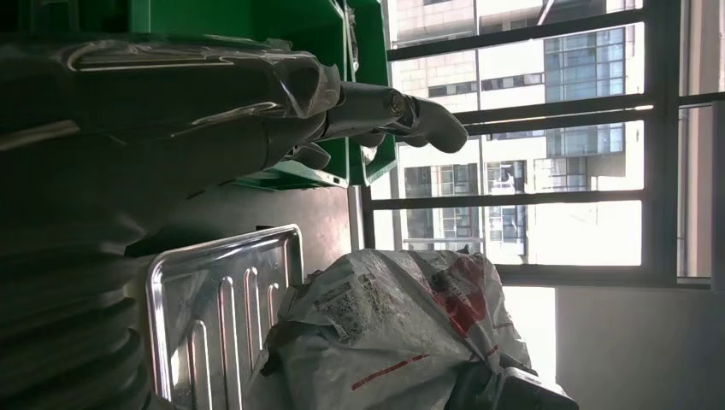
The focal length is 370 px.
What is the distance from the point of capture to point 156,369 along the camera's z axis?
0.849 ft

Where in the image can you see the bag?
(385, 342)
